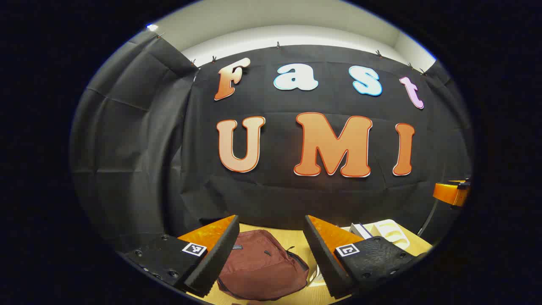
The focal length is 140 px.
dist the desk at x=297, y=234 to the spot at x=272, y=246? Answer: Close to 24.5cm.
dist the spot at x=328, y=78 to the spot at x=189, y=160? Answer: Close to 107.5cm.
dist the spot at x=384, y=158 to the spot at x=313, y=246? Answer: Close to 70.3cm.
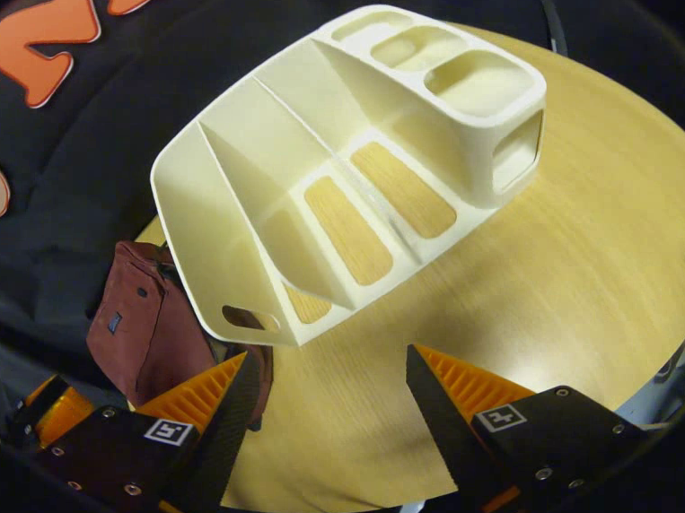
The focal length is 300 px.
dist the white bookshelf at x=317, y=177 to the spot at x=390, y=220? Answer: Close to 12.9cm.
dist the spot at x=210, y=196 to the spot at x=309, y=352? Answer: Close to 25.0cm.
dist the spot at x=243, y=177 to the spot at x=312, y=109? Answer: Close to 12.3cm.
